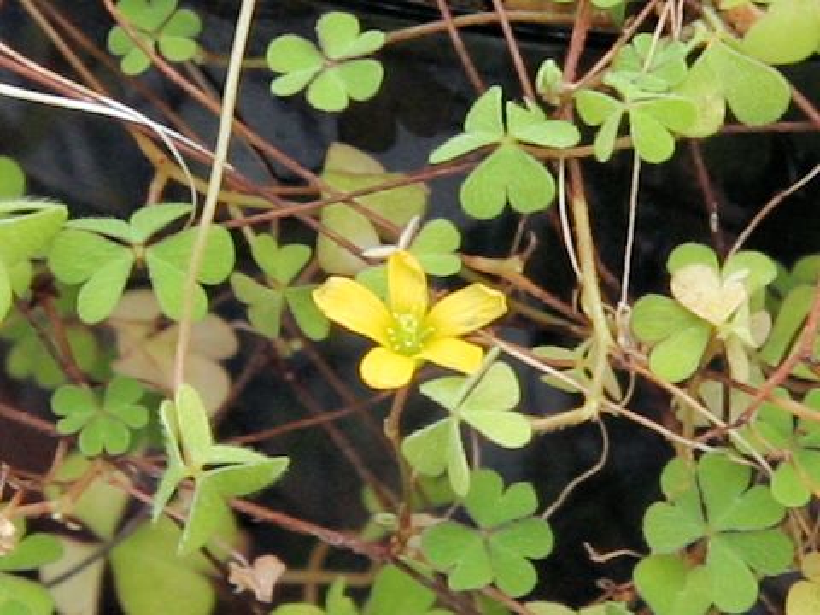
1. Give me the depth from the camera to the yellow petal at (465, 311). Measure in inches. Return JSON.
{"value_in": 6.2}
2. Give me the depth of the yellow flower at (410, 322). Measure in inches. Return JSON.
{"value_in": 6.2}
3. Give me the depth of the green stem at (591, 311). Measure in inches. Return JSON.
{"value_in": 6.3}
